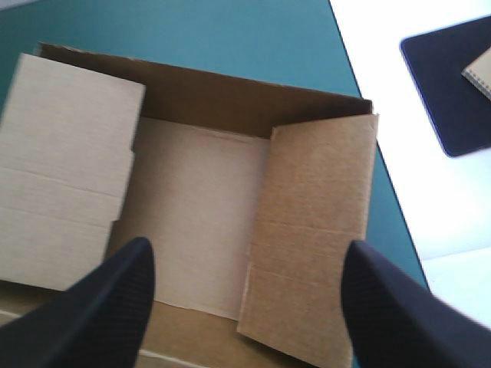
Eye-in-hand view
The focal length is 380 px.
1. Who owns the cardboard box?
The photo can't tell.
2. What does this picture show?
It looks down on an open, seemingly empty cardboard box on a teal surface, with dark gripper fingers at the bottom and a dark flat item on a white surface at the right.
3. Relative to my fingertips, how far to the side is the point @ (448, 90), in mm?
The side-to-side move that centers the gripper on the point @ (448, 90) is 233 millimeters right.
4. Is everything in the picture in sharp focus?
No, the dark shapes at the bottom corners are blurry, while much of the rest is fairly clear.
